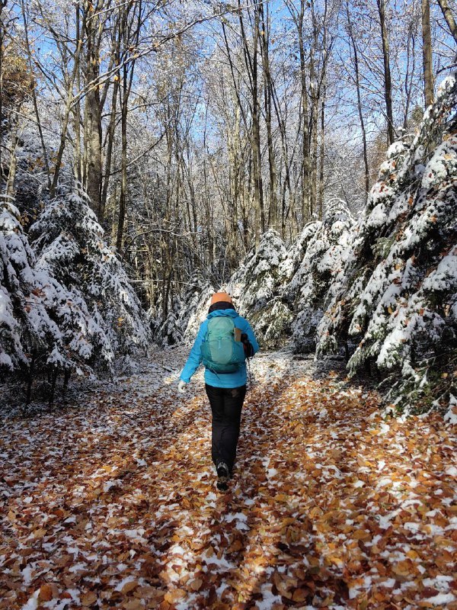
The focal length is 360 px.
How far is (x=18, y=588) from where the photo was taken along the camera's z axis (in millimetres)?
2682

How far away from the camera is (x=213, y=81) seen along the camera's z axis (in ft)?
69.7

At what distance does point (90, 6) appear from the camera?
799cm

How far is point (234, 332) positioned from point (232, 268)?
44.7ft

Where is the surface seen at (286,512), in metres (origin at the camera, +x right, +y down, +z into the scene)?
(0.56, 1.98, 3.46)

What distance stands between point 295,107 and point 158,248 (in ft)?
44.9

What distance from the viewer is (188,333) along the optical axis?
58.6ft

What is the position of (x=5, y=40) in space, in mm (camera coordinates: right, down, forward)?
(-7397, -8762, 12023)

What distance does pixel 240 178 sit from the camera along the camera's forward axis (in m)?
20.5

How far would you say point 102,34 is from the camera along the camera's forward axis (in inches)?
417

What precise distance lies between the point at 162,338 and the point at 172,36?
525 inches

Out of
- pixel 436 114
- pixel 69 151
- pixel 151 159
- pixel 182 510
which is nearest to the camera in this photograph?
pixel 182 510

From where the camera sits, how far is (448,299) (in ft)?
14.8

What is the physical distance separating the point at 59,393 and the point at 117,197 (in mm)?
18454

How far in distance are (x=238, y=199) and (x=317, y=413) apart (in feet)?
57.8

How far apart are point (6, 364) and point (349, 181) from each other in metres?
33.0

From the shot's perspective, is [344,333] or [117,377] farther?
[117,377]

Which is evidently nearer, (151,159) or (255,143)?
(255,143)

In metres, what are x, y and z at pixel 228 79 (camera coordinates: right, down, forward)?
(-0.02, -12.49, 20.09)

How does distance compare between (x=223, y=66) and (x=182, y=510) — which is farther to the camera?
(x=223, y=66)

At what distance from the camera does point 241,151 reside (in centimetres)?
2122

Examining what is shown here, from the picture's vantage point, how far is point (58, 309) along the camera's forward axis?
6.54m

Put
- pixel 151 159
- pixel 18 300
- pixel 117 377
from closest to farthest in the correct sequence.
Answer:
pixel 18 300
pixel 117 377
pixel 151 159
